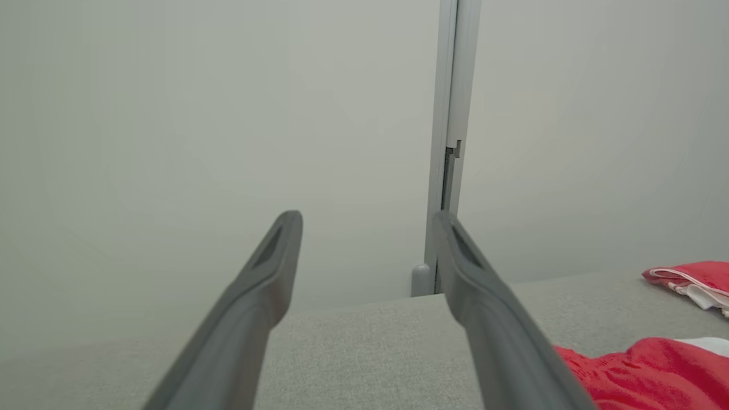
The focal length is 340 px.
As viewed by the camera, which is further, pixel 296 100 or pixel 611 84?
pixel 611 84

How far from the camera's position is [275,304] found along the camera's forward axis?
8.2 cm

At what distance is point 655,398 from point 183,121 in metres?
0.642

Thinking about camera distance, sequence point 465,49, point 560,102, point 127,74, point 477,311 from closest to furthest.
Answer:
point 477,311 < point 127,74 < point 465,49 < point 560,102

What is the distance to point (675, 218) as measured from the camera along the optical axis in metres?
0.795

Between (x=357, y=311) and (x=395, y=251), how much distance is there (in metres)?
0.294

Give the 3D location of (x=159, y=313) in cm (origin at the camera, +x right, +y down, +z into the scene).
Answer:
(-38.9, 20.8, 66.3)

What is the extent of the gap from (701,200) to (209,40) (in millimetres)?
1120

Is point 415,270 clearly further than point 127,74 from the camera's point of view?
Yes

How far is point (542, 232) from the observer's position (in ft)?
2.452

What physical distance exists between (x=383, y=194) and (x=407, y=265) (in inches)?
6.64

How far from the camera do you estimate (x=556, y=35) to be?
59.7 centimetres

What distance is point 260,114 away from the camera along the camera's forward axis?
56.8 cm

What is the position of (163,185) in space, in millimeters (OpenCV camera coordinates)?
(-335, -33, 583)

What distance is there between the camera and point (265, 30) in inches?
20.69

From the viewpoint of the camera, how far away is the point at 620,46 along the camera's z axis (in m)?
0.622

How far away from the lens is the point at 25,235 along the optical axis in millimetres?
575

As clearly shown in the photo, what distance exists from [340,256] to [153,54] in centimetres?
45.7

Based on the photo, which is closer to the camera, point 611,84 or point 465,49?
point 465,49

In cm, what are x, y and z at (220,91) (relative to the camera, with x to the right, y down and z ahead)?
(-22.7, -18.0, 54.6)

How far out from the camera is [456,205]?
0.688 metres

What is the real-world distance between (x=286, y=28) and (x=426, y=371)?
0.508 metres

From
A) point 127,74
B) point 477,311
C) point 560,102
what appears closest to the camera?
point 477,311
